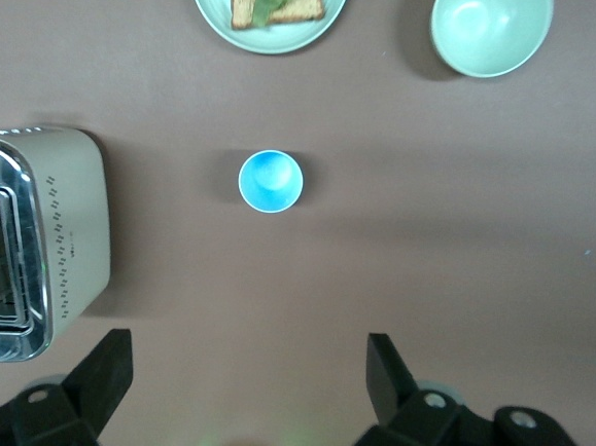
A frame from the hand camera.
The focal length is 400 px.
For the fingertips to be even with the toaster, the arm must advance 0.25 m.
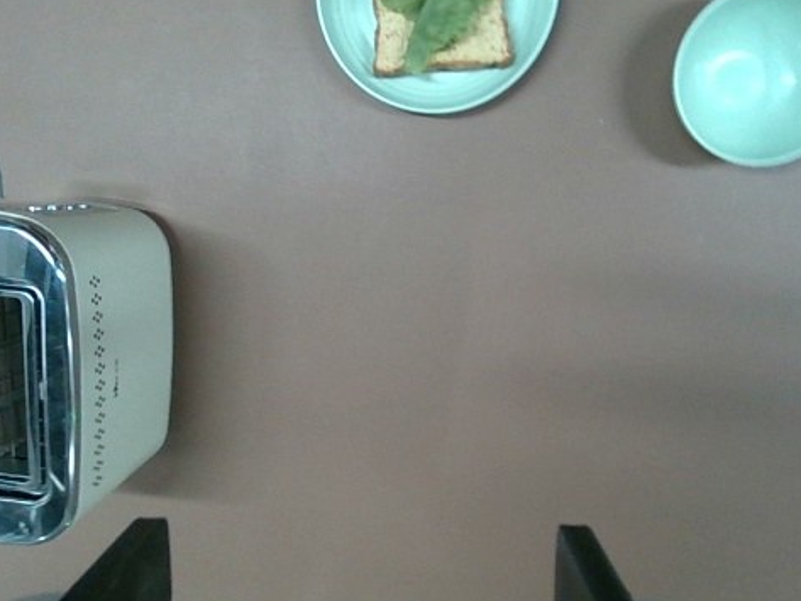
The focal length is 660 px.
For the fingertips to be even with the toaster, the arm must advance 0.29 m.
